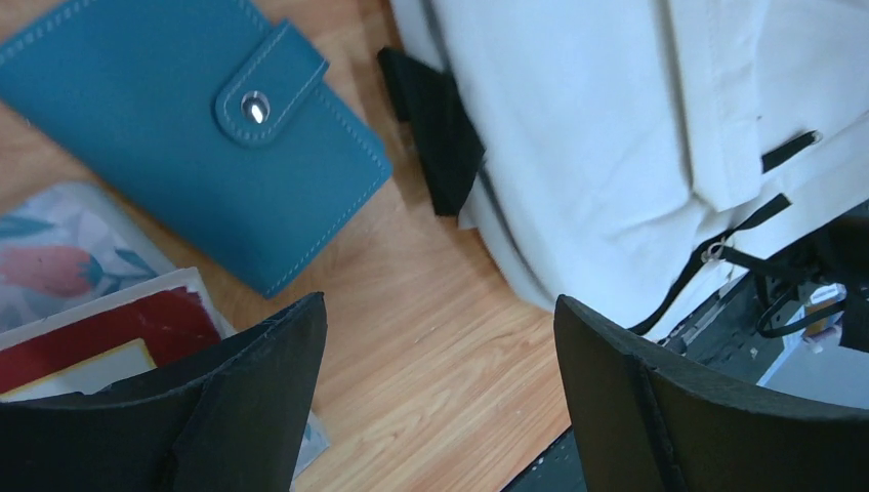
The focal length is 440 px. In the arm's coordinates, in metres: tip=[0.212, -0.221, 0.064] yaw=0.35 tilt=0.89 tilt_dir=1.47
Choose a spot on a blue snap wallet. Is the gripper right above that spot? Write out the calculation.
Blue snap wallet: at (176, 91)
Going straight down, the gripper lands at: (376, 274)
Gap right in the picture ≈ -0.075 m
Gap up in the picture ≈ 0.068 m
Picture right, in the arm's axes = (cos(yaw), sin(yaw)) = (cos(0.35), sin(0.35)) = (0.939, 0.343)
Picture up, in the arm's axes = (-sin(yaw), cos(yaw)) = (-0.343, 0.939)
Move = gap right × picture right + gap up × picture up = -0.075 × (0.939, 0.343) + 0.068 × (-0.343, 0.939) = (-0.094, 0.038) m
New position = tip + move = (0.212, -0.221) + (-0.094, 0.038) = (0.118, -0.183) m
Distance to move = √((-0.094)² + 0.038²) = 0.101 m
Lined up (within 0.02 m)? 0.101 ≥ 0.02, so no
